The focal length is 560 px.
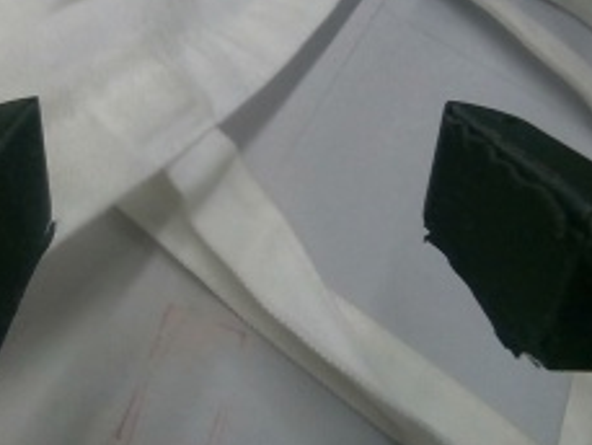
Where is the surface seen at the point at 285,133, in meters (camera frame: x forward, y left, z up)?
(0.192, 0.004, 0.030)

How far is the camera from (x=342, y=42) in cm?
21.7

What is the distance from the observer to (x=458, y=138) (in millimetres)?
102

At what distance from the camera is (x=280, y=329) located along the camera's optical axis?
6.39 inches

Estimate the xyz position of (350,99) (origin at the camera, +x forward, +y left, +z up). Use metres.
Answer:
(0.207, -0.019, 0.045)

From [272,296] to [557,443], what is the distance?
0.306ft

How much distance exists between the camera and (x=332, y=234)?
18.2cm

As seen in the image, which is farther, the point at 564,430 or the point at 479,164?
the point at 564,430

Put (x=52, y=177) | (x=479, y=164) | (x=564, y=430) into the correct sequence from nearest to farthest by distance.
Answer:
(x=479, y=164), (x=52, y=177), (x=564, y=430)

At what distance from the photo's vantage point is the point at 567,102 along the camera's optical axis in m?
0.24

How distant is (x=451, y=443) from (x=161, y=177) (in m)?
0.10

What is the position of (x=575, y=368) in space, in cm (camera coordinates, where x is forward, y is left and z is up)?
(8.8, -3.9, -2.0)

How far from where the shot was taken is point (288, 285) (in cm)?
16.0

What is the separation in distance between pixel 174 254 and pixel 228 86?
2.07 inches

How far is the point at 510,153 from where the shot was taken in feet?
0.30

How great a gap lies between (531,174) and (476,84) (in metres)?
0.15

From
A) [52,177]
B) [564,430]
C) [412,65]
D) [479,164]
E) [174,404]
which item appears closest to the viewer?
[479,164]

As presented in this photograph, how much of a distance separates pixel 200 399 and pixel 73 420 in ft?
0.11

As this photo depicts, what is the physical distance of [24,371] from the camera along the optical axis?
13.7 centimetres

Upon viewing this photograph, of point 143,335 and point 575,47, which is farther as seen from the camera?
point 575,47

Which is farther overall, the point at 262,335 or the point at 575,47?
the point at 575,47

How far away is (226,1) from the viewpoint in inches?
7.66

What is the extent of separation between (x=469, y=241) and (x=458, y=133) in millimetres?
19
